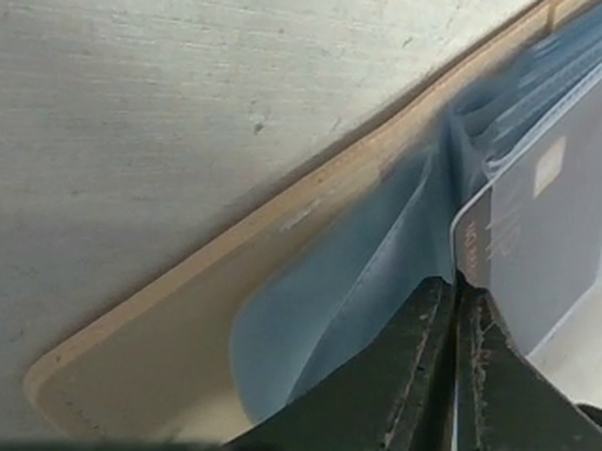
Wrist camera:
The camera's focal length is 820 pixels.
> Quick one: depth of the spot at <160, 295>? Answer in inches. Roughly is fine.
About 5 in
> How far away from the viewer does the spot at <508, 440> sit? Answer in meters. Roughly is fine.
About 0.08 m
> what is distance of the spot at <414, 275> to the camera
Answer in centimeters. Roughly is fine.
About 14 cm
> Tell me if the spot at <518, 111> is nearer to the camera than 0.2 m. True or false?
True
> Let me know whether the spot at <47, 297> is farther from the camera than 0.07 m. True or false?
True
